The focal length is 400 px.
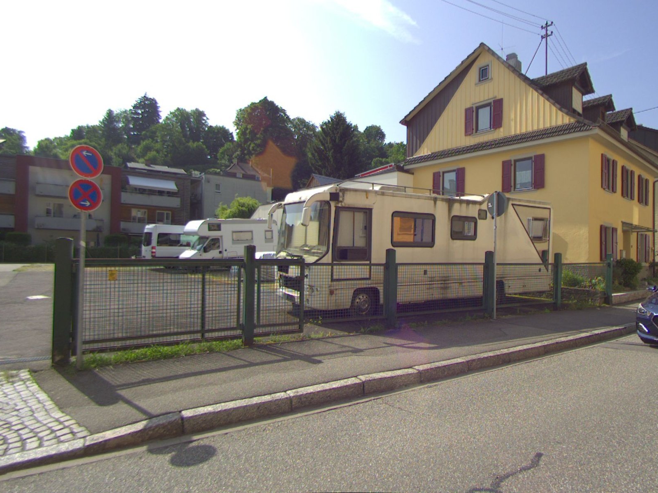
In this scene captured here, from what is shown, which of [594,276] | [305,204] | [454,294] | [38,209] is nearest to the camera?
[305,204]

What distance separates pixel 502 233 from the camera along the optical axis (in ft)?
38.1

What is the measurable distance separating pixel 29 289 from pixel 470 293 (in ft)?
44.9

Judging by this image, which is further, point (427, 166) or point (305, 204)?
point (427, 166)

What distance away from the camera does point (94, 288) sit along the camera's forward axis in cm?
1433

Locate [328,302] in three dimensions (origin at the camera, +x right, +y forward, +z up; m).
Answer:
(0.01, 8.83, -1.18)

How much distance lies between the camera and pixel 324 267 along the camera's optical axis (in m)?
8.70

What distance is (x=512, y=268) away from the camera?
11.9 meters

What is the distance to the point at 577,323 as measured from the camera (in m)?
8.53

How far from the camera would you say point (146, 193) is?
150 ft

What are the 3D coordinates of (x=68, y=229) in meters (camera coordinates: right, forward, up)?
(-26.10, 42.79, 1.64)

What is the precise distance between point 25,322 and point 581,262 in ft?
53.8

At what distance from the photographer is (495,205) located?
374 inches

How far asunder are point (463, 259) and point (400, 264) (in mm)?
2206

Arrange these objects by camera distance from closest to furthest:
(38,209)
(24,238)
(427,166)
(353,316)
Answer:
(353,316) → (427,166) → (24,238) → (38,209)

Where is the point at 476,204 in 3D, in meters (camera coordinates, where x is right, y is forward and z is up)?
(4.10, 11.03, 1.13)

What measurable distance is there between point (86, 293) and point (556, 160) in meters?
16.9

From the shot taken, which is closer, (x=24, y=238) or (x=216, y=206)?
(x=24, y=238)

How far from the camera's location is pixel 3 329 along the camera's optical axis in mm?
7791

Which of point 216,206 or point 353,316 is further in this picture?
point 216,206

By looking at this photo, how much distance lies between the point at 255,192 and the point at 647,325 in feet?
178

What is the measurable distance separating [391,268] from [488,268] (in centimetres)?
287

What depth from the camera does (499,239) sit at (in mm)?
11544
